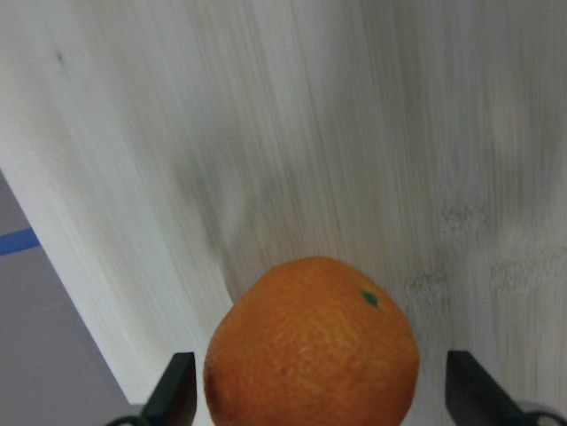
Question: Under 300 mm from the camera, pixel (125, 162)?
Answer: yes

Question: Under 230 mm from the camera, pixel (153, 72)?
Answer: yes

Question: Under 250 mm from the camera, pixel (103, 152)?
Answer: yes

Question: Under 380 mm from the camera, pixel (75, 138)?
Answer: yes

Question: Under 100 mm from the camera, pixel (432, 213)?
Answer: no

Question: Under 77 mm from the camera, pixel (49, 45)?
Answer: no

